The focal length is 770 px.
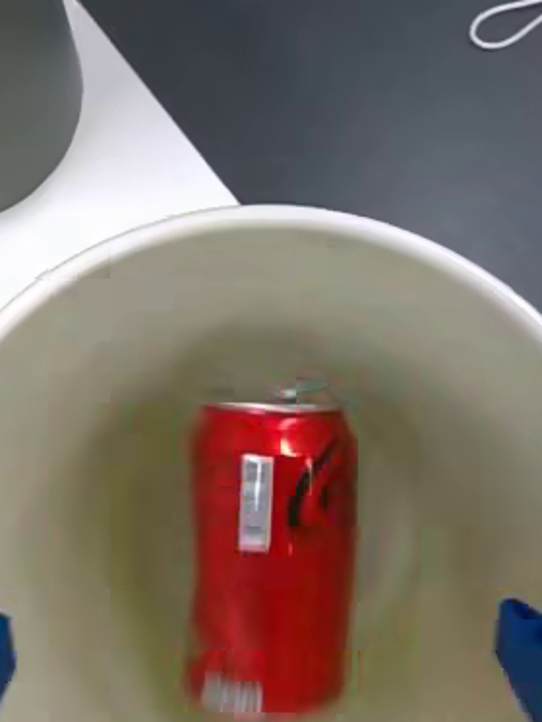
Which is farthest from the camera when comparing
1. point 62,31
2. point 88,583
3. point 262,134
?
point 262,134

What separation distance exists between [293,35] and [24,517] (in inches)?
14.62

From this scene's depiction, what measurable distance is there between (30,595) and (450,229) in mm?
339

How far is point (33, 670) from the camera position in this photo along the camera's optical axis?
0.26 meters

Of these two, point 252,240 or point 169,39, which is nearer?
point 252,240

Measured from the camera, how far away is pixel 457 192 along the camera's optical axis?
492mm

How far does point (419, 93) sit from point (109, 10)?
0.677 feet

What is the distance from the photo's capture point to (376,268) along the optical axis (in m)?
0.22

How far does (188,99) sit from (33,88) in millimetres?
128

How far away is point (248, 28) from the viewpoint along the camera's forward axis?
50.4cm

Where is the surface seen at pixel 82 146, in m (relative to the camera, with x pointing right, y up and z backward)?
(-0.119, 0.134, -0.484)

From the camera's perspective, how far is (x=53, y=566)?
290 mm

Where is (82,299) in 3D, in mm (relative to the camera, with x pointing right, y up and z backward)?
(-53, 17, -214)

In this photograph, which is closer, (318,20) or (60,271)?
(60,271)

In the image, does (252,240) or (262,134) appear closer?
(252,240)

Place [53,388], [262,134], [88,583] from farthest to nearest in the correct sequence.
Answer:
1. [262,134]
2. [88,583]
3. [53,388]

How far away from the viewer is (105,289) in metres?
0.22

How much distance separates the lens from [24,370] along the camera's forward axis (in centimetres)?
22.4

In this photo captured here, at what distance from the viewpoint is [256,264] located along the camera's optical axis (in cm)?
22.9

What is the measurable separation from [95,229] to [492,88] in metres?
0.27

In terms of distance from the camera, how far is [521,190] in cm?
49.6

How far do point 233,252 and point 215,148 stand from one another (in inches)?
11.22

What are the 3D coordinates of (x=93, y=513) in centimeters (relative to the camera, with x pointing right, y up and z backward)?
(-7.6, -6.5, -32.1)
